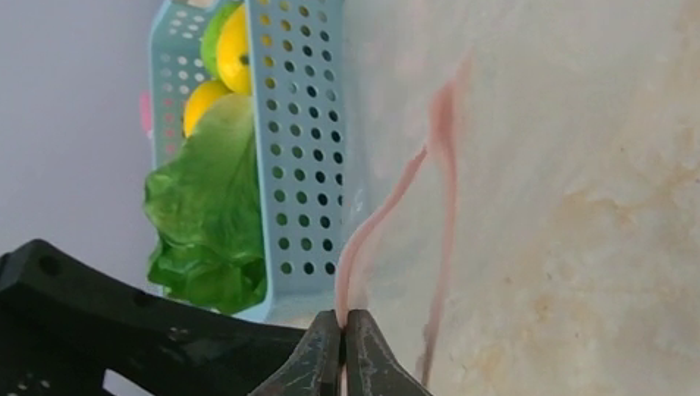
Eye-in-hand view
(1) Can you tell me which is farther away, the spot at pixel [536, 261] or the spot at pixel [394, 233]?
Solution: spot at pixel [394, 233]
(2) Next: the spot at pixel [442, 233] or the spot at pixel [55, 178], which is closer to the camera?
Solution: spot at pixel [442, 233]
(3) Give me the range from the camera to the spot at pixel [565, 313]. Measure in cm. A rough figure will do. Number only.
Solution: 29
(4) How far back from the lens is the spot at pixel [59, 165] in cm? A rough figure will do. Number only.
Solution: 79
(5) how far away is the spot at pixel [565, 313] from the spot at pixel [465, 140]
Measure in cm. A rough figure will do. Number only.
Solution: 11
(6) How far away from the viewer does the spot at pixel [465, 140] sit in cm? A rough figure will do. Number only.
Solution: 36
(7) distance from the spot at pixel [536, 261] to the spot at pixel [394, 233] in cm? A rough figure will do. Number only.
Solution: 12
